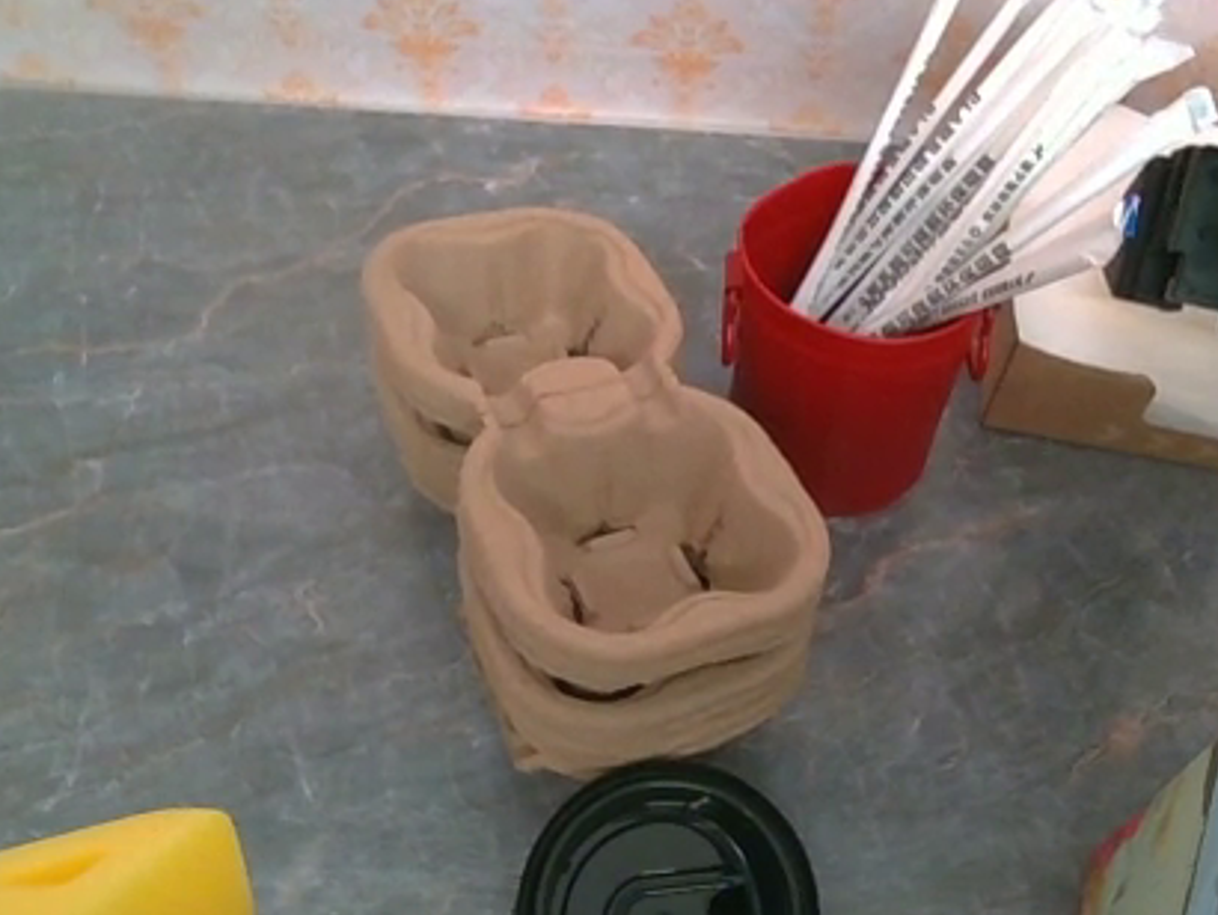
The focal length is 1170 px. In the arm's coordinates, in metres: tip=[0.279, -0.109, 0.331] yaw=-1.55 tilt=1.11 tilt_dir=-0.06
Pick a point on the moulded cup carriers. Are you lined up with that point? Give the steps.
Moulded cup carriers: at (604, 500)
Going straight down, the gripper lands: below the picture
Offset right in the picture ≈ -0.022 m
Offset up in the picture ≈ 0.196 m
Picture right, in the arm's axes = (cos(yaw), sin(yaw)) = (cos(-1.55), sin(-1.55)) = (0.021, -1.000)
Picture up, in the arm's axes = (-sin(yaw), cos(yaw)) = (1.000, 0.021)
Move = offset right × picture right + offset up × picture up = -0.022 × (0.021, -1.000) + 0.196 × (1.000, 0.021) = (0.196, 0.026) m
New position = tip + move = (0.279, -0.109) + (0.196, 0.026) = (0.475, -0.083) m
Distance to move = √(0.196² + 0.026²) = 0.198 m
Lined up (within 0.02 m)? 0.198 ≥ 0.02, so no
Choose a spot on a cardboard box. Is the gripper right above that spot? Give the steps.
Cardboard box: at (1160, 411)
Going straight down, the gripper lands: below the picture
Offset right in the picture ≈ 0.211 m
Offset up in the picture ≈ 0.284 m
Picture right, in the arm's axes = (cos(yaw), sin(yaw)) = (cos(-1.55), sin(-1.55)) = (0.021, -1.000)
Picture up, in the arm's axes = (-sin(yaw), cos(yaw)) = (1.000, 0.021)
Move = offset right × picture right + offset up × picture up = 0.211 × (0.021, -1.000) + 0.284 × (1.000, 0.021) = (0.288, -0.205) m
New position = tip + move = (0.279, -0.109) + (0.288, -0.205) = (0.567, -0.314) m
Distance to move = √(0.288² + (-0.205)²) = 0.354 m
Lined up (within 0.02 m)? 0.354 ≥ 0.02, so no
